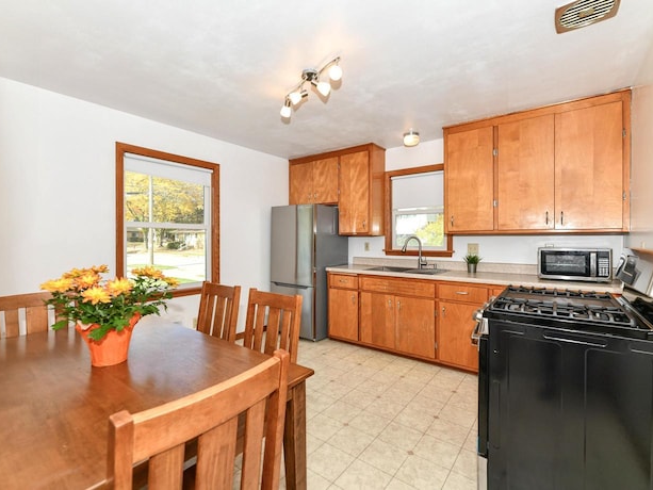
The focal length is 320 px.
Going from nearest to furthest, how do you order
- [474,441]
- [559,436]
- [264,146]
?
[559,436] → [474,441] → [264,146]

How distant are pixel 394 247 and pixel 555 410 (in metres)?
2.82

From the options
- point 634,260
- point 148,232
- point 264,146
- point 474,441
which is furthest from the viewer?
point 264,146

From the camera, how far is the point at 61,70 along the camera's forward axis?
223 centimetres

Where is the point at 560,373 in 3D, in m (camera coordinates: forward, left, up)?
(1.32, -0.97, -0.53)

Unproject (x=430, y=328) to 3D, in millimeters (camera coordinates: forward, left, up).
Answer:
(3120, -1013, -811)

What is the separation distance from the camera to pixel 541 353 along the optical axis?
1358 millimetres

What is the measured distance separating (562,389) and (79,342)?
7.30 ft

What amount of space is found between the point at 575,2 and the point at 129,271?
3.65m

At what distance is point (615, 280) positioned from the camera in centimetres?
259

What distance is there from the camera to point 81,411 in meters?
0.98

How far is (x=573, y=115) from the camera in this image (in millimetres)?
2595

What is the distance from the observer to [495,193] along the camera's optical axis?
2.97 m

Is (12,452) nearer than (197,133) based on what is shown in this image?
Yes

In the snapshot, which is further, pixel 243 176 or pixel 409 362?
pixel 243 176

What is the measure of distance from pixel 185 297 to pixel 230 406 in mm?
3032

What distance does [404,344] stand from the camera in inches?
130

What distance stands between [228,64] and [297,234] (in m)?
2.13

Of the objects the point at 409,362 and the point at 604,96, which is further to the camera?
the point at 409,362

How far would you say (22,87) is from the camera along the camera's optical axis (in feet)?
7.88

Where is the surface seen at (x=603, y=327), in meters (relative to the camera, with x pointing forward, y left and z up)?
(1.26, -1.10, -0.33)

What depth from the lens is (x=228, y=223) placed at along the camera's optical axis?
12.5ft

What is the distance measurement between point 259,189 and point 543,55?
311cm
